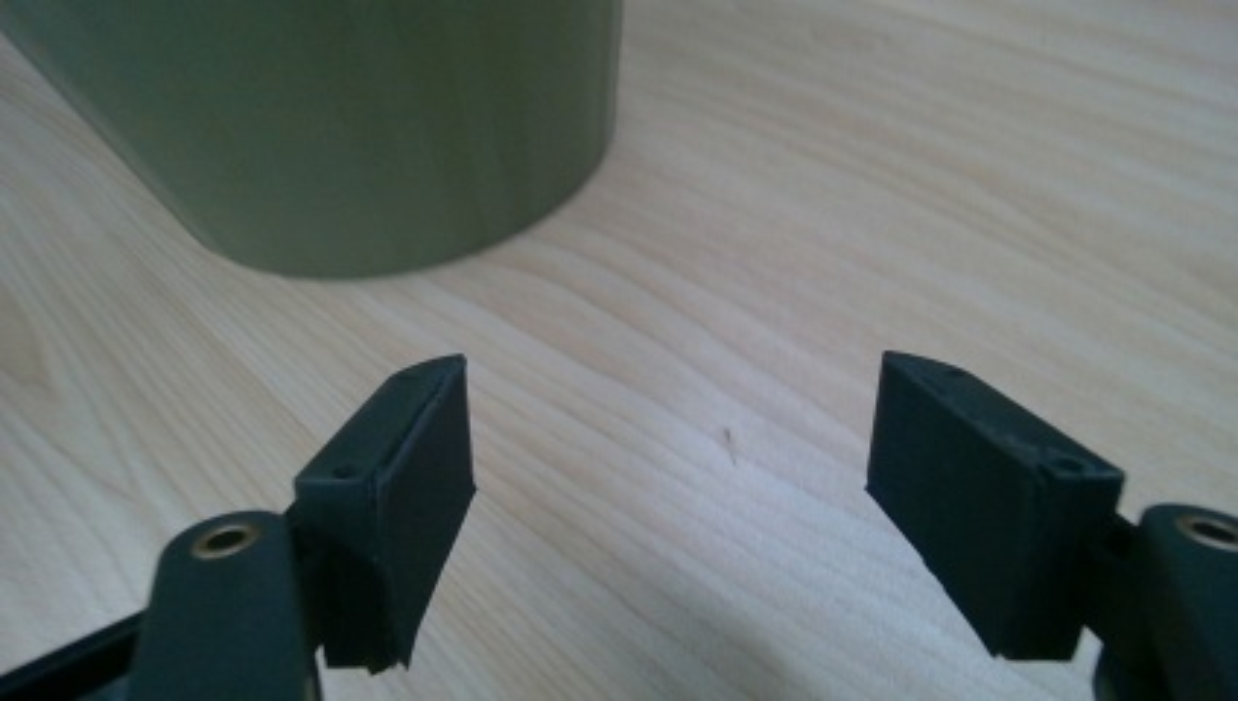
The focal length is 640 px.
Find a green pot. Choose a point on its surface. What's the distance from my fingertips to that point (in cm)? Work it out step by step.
Where the fingertips would meet: pixel (667, 387), depth ≈ 11.2 cm
Green pot: pixel (354, 135), depth ≈ 15.1 cm
Forward = object depth - fingertip depth = 15.1 - 11.2 = 3.9 cm
Right of the fingertips ≈ -7.2 cm
Down from the fingertips ≈ -5.8 cm
Total distance = √(forward² + right² + down²) = √(3.9² + (-7.2)² + (-5.8)²) = 10.0 cm
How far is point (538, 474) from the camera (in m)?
0.154
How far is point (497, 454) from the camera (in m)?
0.157
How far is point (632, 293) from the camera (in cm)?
18.7
